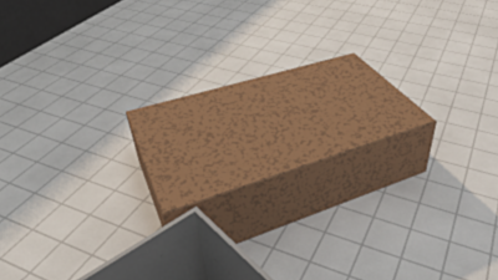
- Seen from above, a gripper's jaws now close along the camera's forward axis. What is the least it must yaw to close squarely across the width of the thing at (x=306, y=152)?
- 22 deg
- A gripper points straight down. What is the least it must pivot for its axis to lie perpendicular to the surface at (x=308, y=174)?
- 90 deg
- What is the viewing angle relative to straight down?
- 51 deg
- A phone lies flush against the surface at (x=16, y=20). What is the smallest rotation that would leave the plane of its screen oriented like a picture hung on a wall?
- 0 deg
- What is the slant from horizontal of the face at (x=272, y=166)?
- 0 deg
